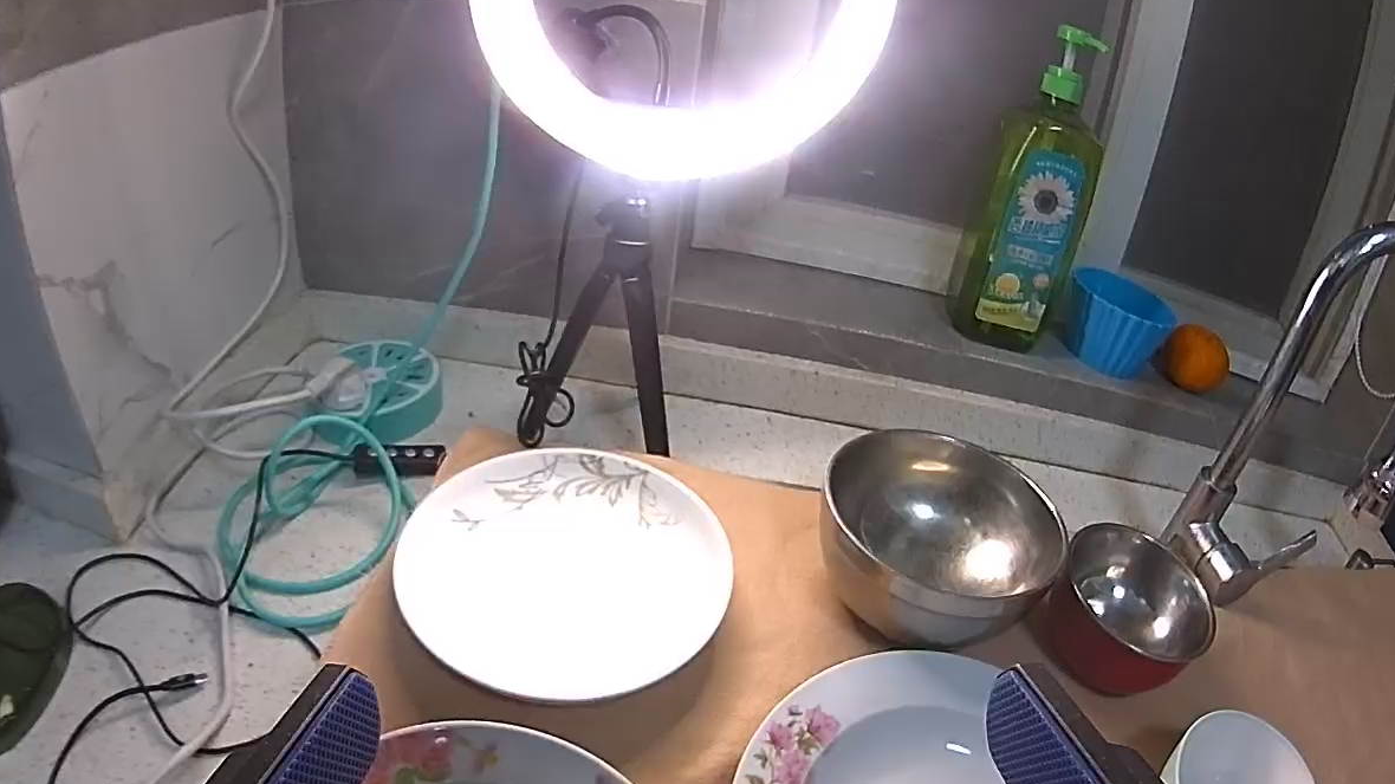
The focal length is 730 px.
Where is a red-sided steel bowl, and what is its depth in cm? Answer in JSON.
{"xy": [1136, 607], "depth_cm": 39.4}
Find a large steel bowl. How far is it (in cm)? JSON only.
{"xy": [942, 535], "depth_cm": 41.5}
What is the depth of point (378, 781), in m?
0.262
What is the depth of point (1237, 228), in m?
0.584
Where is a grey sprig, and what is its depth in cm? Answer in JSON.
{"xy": [595, 487], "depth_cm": 44.3}
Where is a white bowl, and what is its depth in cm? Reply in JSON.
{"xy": [1247, 773], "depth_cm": 27.9}
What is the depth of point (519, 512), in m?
0.429
